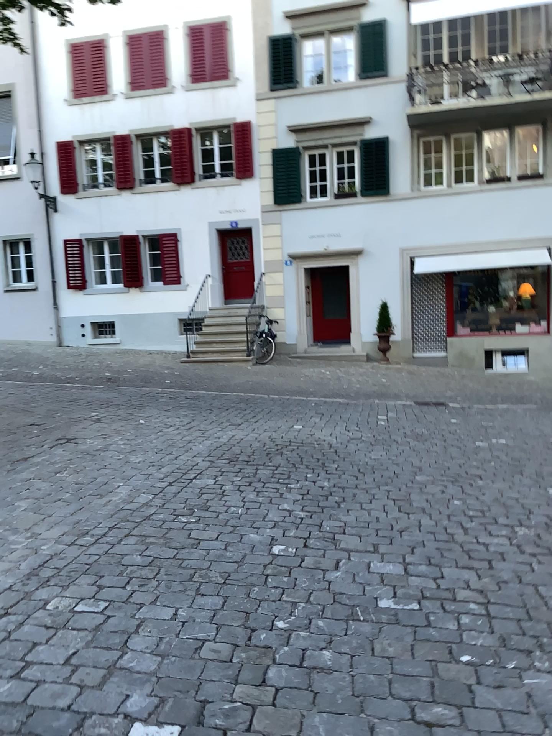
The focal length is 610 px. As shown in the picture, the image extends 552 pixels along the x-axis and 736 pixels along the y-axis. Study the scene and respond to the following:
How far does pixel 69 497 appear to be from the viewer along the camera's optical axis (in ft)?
13.9

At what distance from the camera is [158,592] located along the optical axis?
2844mm

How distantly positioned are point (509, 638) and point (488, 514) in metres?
1.55

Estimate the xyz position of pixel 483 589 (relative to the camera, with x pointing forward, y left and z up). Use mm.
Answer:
(2885, -979, -1079)

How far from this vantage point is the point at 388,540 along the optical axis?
3.51 m

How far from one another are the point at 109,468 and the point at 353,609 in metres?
2.83

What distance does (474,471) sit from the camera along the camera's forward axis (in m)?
4.98

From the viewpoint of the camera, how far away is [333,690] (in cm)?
212

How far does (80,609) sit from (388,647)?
1318mm

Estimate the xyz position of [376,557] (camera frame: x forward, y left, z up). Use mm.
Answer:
(3252, -540, -1048)

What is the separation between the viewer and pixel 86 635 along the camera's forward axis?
2.46 metres

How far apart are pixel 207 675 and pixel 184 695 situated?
134 mm

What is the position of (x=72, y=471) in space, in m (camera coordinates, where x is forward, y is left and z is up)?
(4.85, 1.60, -0.88)

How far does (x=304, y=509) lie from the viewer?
4.08 meters

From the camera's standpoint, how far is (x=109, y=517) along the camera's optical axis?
384cm

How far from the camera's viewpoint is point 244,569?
3102mm
